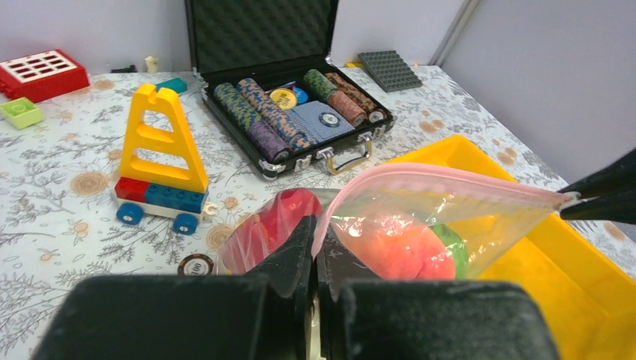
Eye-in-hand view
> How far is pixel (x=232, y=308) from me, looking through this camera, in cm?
3.2
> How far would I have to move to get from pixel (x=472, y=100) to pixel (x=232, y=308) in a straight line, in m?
0.936
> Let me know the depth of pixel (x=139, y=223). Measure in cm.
38.4
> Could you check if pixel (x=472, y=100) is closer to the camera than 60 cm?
No
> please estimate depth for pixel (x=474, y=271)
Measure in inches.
8.6
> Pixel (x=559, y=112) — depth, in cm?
72.2
